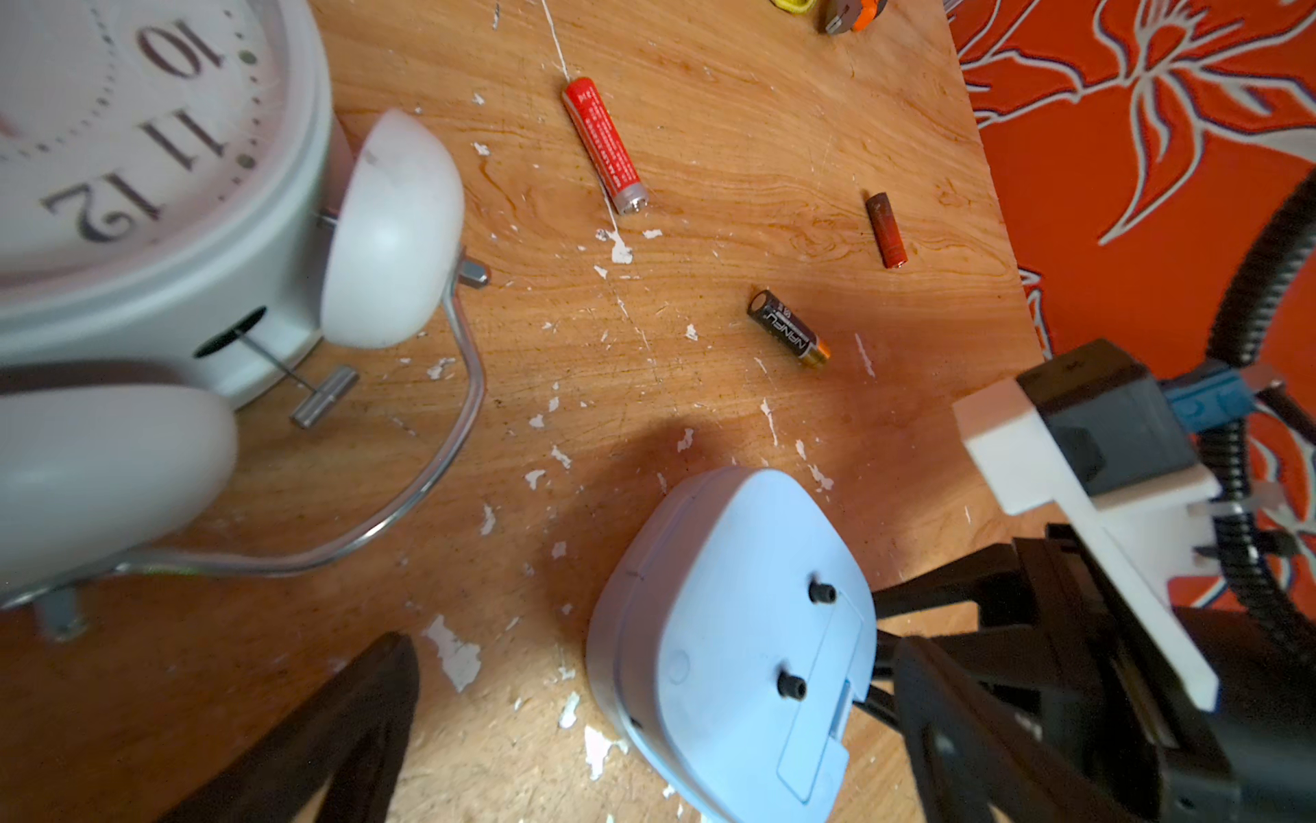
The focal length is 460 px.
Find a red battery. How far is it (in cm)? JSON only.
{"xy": [603, 145], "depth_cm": 17.8}
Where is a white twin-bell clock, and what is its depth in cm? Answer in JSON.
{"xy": [142, 180], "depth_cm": 7.3}
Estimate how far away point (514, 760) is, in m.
0.127
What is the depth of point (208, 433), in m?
0.072
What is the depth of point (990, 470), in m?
0.150
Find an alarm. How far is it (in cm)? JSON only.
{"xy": [726, 640], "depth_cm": 13.0}
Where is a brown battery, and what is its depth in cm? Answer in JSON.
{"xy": [885, 230], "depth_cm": 31.8}
